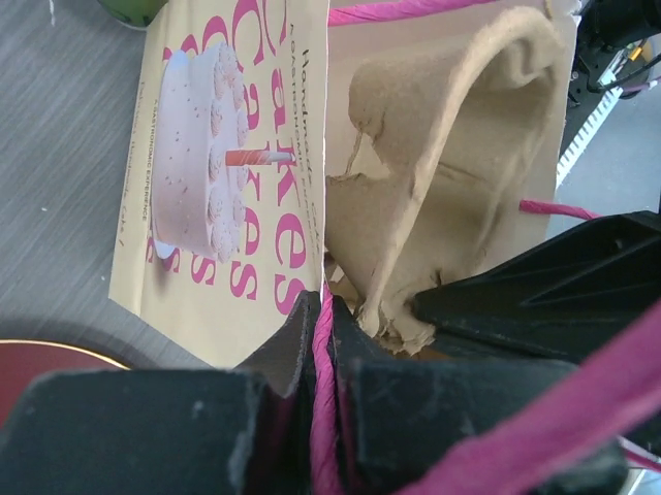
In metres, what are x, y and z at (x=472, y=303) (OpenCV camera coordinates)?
(0.047, 0.018, 0.136)

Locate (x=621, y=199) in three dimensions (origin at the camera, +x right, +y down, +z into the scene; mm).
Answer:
(396, -69, 548)

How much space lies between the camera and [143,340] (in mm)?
374

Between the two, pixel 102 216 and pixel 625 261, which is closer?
pixel 625 261

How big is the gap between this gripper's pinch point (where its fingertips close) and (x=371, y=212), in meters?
0.04

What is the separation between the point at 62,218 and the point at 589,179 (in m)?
0.60

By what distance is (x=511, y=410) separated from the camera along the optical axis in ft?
0.11

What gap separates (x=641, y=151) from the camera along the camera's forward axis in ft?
1.80

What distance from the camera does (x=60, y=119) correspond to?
1.086 ft

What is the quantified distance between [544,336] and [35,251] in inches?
15.04

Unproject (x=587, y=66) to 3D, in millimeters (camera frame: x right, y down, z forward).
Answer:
(308, -221, 483)

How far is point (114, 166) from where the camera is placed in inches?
13.71

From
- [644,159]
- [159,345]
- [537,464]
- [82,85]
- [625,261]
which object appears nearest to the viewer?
[537,464]

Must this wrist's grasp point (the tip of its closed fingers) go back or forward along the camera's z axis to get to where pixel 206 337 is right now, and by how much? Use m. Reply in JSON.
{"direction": "forward", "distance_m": 0.063}

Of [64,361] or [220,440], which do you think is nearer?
[220,440]

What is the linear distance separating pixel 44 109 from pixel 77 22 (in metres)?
0.08

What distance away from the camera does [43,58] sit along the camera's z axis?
0.32 metres

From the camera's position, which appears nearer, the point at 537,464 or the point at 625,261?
the point at 537,464

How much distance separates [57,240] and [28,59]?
0.15 metres

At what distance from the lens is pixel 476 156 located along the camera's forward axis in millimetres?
187

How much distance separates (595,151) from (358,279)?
519 millimetres

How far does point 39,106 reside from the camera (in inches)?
12.81

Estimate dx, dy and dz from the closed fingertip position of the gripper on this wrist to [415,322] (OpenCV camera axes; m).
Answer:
(0.035, 0.009, 0.003)

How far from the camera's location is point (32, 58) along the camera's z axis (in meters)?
0.32

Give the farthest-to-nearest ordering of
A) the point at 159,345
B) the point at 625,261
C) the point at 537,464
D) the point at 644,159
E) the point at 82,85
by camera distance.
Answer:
1. the point at 644,159
2. the point at 159,345
3. the point at 82,85
4. the point at 625,261
5. the point at 537,464

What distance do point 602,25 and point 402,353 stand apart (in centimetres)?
52.9

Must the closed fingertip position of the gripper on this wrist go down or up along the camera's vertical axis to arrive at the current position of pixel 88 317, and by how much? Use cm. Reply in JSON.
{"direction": "down", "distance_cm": 4.2}
